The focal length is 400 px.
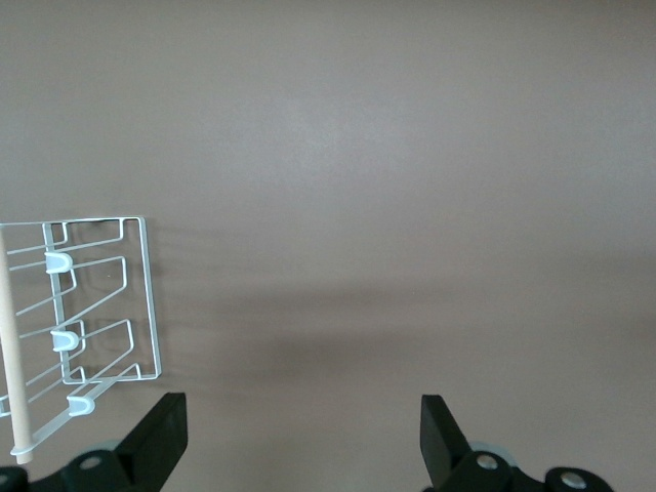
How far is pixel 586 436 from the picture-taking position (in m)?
0.575

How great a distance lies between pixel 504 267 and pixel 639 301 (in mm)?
199

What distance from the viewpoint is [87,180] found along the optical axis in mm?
525

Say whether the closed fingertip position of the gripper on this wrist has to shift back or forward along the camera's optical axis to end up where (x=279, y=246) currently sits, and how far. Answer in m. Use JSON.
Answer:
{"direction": "forward", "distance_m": 0.373}

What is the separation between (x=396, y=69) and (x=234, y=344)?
1.407ft

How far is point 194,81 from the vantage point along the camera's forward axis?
1.674 feet

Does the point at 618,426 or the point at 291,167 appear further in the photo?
the point at 618,426

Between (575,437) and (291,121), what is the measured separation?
1.981ft

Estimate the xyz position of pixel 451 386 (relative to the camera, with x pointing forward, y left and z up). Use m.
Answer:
(0.564, -0.171, -0.194)

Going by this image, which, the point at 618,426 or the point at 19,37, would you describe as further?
the point at 618,426

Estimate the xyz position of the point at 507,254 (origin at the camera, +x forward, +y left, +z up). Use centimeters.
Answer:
(54.1, -24.2, -0.6)

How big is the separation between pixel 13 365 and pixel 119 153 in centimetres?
27.8

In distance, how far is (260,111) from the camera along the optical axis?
0.515 metres

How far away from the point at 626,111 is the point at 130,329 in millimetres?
731

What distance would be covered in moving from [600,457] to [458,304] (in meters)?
0.318

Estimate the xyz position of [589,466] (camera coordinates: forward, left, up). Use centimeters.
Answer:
(58.0, -38.1, -31.9)

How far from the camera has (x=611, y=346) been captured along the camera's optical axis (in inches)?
22.01

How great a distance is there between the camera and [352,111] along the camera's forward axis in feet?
1.694

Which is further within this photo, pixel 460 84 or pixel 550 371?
pixel 550 371

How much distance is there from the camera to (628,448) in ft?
1.895

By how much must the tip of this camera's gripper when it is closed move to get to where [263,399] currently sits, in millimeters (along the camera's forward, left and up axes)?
(400, 85, -150)

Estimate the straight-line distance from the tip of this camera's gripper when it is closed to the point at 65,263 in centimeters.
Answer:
35.9

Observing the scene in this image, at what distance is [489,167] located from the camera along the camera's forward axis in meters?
0.527

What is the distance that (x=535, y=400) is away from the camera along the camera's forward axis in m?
0.567

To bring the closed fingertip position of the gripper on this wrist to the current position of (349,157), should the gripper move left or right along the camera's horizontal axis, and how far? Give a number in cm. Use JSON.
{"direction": "right", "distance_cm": 3.4}
